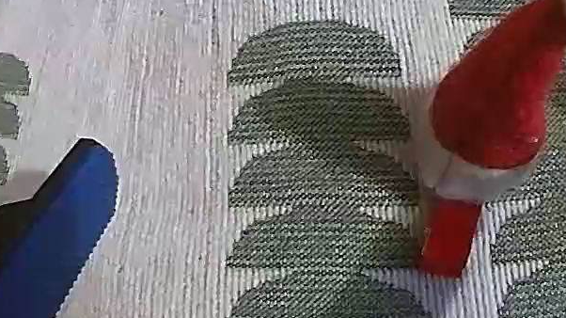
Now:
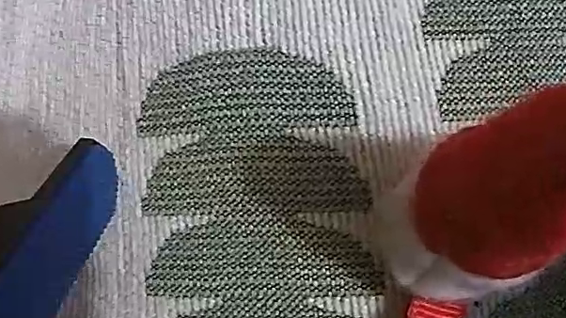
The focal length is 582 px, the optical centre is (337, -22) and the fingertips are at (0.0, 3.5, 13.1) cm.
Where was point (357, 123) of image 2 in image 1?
[401, 74]
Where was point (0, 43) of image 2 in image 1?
[100, 21]
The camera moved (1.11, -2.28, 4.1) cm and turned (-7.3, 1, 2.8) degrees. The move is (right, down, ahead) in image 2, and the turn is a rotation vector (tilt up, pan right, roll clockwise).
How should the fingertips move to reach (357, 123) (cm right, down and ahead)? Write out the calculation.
In image 1: (401, 74)
Lens distortion: small
Corrected for the turn = (401, 74) rotated by (7.3, -1, -2.8) degrees = (393, -4)
Parallax in y = -4 - 123 = -127 px
Pixels from centre = -4 - (-22) = 18 px
Depth = (focal length × move down - pixels from centre × move ahead) / parallax = (582 × (-2.28) - 18 × 4.1) / (-127) = (-1326.96 - 73.8) / (-127) = -1400.76 / (-127) = 11.0 cm
Right of the camera = (x - centre x) × depth / focal length = (357 - 337) × 11.0 / 582 = 0.4 cm
Down from the camera = (y - centre y) × depth / focal length = (123 - (-22)) × 11.0 / 582 = 2.7 cm
From the fingertips = (right, down, depth) - fingertips = (0.4, 2.7, 11.0) - (0.0, 3.5, 13.1) = (0.4, -0.8, -2.1) cm
Between the fingers? maybe
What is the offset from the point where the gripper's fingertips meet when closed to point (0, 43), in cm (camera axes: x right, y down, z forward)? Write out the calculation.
In image 1: (100, 21)
Lens distortion: too large to triangulate
Estimated depth ≈ 13.7 cm
Right of the camera ≈ -9.1 cm
Down from the camera ≈ 1.8 cm
From the fingertips = (right, down, depth) - fingertips = (-9.1, 1.8, 13.7) - (0.0, 3.5, 13.1) = (-9.1, -1.7, 0.6) cm
Between the fingers? no
